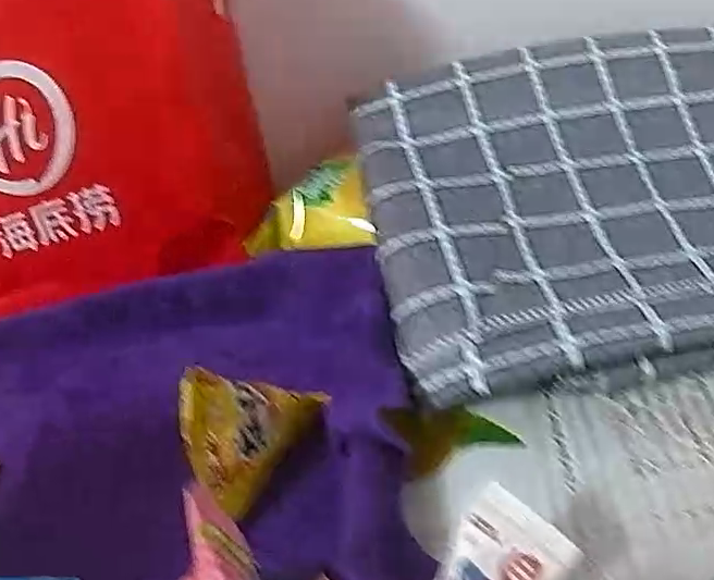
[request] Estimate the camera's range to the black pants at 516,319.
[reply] This photo doesn't show any black pants.
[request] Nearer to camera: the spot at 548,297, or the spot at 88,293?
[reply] The spot at 548,297 is nearer the lens.
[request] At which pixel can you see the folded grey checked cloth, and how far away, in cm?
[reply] 651,196, 34.7 cm
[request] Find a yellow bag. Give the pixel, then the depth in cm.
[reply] 314,212, 39.5 cm
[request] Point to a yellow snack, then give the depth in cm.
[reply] 243,435, 26.5 cm
